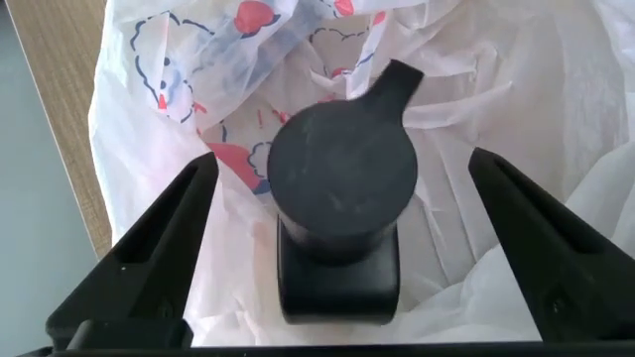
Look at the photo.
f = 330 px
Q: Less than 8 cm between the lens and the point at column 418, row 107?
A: No
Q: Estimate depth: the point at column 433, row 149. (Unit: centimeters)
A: Its depth is about 19.3 cm.
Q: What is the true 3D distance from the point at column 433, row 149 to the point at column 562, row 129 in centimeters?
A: 6.7 cm or so.
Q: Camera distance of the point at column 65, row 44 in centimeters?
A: Roughly 22.8 cm.
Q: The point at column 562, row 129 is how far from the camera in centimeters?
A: The camera is 17.3 cm from the point at column 562, row 129.
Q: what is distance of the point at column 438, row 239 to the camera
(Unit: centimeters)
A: Approximately 17.5 cm.
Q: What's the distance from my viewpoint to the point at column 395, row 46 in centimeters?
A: 19.3 cm from the camera.
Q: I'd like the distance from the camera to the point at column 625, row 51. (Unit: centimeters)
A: I'd estimate 16.0 cm.
